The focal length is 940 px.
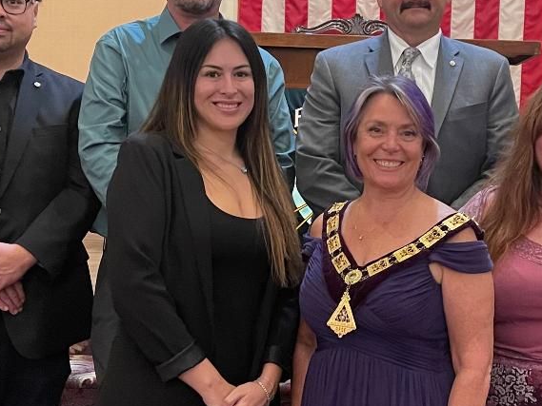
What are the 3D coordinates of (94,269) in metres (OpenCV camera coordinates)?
(-1.01, 0.38, 5.51)

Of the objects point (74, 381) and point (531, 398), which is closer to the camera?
point (531, 398)

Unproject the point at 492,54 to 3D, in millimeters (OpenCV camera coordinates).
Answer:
(632, -424, 2640)

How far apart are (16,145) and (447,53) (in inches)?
46.9

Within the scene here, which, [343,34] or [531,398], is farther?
[343,34]

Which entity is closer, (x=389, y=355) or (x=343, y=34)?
(x=389, y=355)

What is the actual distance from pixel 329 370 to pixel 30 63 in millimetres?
1246

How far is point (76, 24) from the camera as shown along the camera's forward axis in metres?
6.90

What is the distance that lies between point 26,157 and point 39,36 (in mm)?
4733

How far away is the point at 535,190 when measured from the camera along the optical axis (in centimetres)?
204

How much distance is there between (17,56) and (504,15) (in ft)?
15.7

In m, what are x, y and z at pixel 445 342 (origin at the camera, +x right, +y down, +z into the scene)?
(0.35, 0.28, 1.85)

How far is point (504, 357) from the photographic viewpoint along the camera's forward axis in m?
1.98

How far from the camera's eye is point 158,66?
8.46 ft

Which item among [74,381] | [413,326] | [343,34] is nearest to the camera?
[413,326]

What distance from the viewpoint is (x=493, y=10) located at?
21.7 feet

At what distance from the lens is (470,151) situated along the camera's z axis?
255cm

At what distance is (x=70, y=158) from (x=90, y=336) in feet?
1.63

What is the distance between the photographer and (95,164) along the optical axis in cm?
239

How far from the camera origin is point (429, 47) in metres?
2.65

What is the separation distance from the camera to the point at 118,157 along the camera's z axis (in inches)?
80.8

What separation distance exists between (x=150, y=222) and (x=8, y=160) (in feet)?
2.20

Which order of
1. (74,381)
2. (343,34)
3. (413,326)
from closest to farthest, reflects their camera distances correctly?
(413,326)
(74,381)
(343,34)
